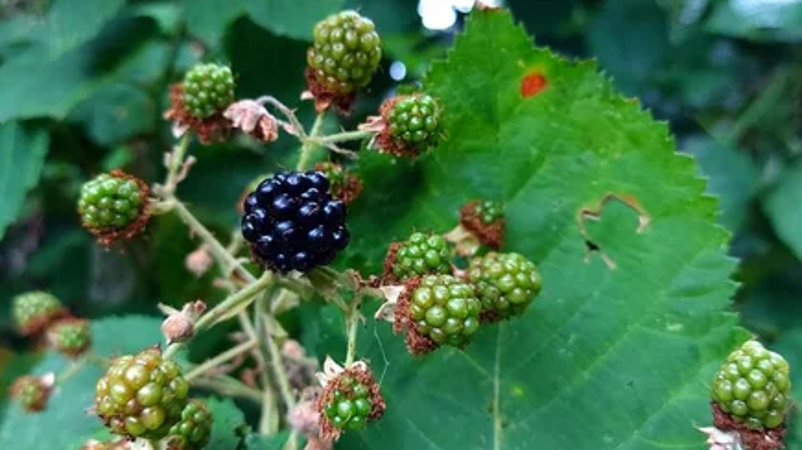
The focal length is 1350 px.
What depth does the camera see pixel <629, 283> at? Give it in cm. 27cm, roughly.
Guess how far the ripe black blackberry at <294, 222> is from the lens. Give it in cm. 24cm from the camera.
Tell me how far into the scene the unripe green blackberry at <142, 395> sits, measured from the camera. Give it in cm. Somewhere near 22cm.
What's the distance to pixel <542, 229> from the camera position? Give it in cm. Estimated at 27cm.
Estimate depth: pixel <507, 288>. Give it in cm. The depth is 24cm.
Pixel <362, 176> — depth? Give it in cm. 27cm or so.
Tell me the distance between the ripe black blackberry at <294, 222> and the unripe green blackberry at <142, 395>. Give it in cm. ~4cm
